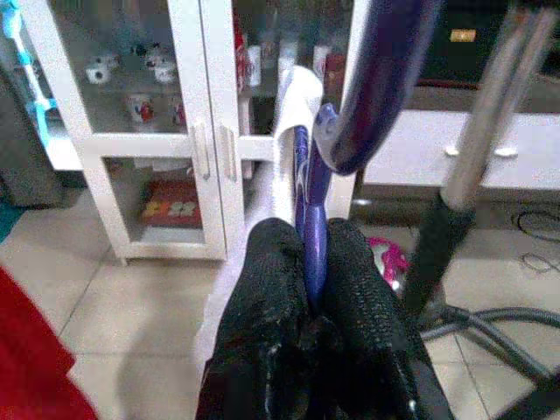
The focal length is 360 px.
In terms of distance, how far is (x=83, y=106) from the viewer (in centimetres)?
75.9

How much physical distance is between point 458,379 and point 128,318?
0.847 metres

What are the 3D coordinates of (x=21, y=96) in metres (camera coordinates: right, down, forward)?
(-0.757, -0.317, 1.017)

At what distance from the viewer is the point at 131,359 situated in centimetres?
85.0

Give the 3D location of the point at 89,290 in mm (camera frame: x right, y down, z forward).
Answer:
(-548, 242, 1000)

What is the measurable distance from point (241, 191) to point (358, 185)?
0.295 metres

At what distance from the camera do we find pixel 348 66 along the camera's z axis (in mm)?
711

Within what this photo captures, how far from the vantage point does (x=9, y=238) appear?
115.5 cm

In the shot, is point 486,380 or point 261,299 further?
point 486,380

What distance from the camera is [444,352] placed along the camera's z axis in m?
0.891

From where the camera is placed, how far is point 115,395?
0.789m

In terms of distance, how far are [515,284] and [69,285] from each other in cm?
131.4

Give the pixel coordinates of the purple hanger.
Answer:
(313, 210)

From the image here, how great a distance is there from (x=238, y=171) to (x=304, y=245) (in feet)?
2.584

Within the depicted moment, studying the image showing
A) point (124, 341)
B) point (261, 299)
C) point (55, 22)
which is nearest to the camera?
point (261, 299)

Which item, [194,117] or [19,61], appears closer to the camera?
[194,117]

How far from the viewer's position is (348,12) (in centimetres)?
66.0

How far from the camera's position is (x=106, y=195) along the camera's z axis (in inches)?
35.40
